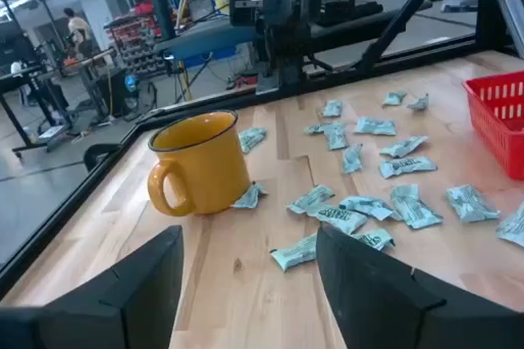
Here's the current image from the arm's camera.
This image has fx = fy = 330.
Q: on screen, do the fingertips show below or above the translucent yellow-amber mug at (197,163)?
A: below
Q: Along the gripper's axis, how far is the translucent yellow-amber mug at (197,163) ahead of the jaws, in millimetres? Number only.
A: 220
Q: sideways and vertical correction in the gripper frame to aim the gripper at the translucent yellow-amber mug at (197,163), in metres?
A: left by 0.035 / down by 0.040
